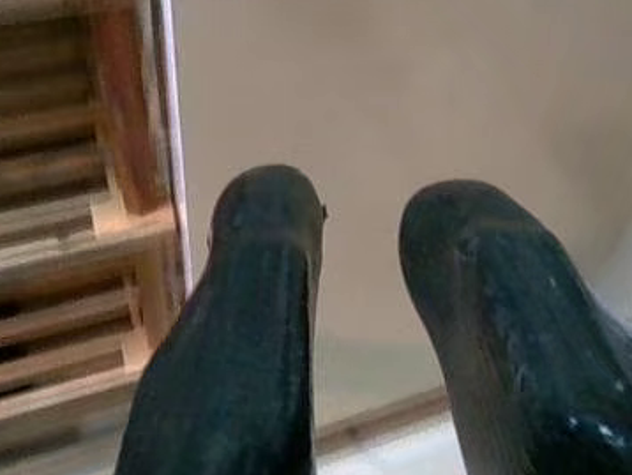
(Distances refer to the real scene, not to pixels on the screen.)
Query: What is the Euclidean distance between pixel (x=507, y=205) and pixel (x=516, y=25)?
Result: 365 mm
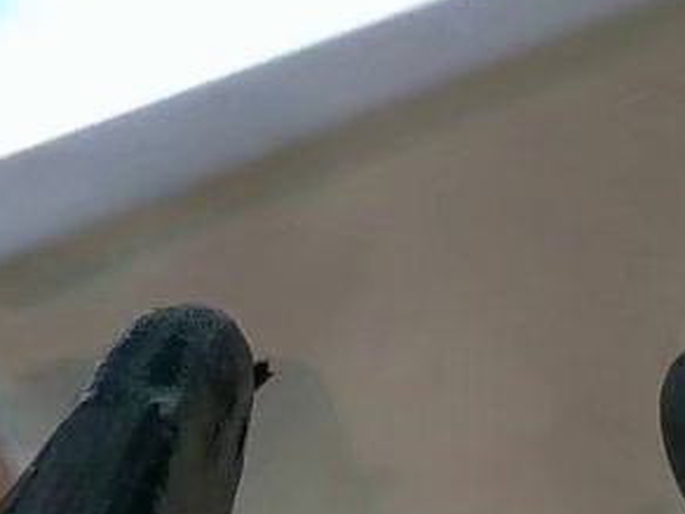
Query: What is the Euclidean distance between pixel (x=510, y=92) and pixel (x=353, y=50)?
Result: 97 mm
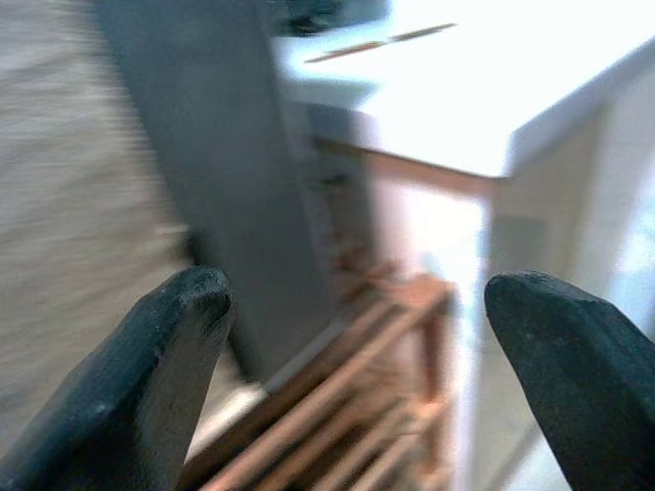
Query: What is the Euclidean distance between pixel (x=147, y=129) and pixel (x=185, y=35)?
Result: 46 mm
